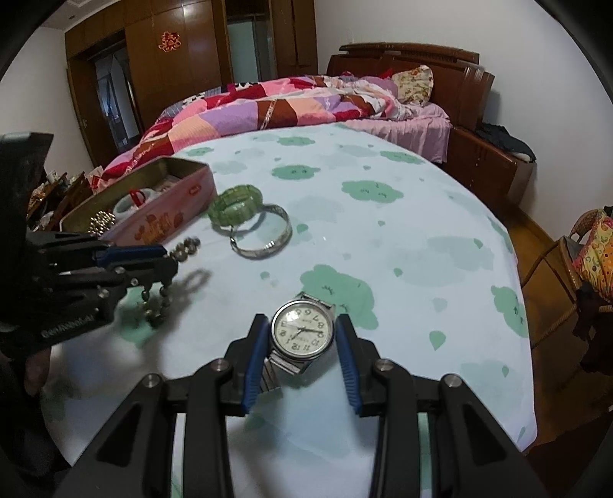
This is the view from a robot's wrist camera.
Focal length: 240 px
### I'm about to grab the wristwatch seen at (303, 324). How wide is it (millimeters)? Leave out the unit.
33

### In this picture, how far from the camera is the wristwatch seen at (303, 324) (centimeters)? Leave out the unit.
12.2

